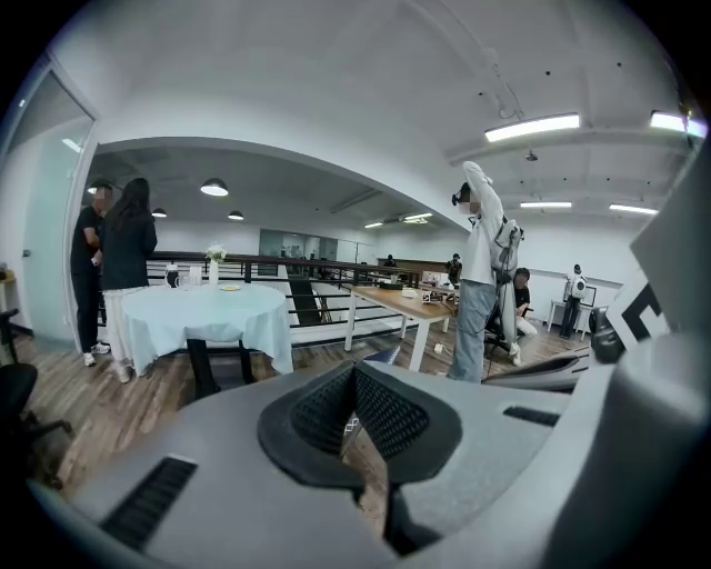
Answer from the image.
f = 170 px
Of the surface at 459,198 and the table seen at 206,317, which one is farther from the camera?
The surface at 459,198.
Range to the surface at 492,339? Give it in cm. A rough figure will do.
About 211 cm.
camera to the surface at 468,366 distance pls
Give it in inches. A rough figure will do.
About 39 in.
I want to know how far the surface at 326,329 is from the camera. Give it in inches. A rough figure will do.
About 85 in.
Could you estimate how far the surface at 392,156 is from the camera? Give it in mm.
About 2175 mm.
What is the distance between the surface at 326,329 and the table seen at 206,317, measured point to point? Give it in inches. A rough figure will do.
About 67 in.
